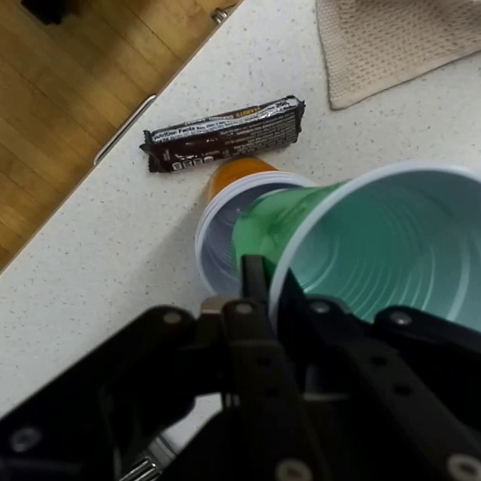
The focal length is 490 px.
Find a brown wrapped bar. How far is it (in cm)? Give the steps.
Pixel: (224, 136)
Opposite edges: (147, 154), (302, 117)
Size in the image = sqrt((302 - 147)**2 + (154 - 117)**2) = 159 px
Physical size ~ 12.2 cm
Depth = focal length * physical size / size in the image = 490 * 12.2 / 159 = 37.6 cm
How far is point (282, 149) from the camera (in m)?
0.401
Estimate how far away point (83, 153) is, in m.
1.207
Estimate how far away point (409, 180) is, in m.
0.175
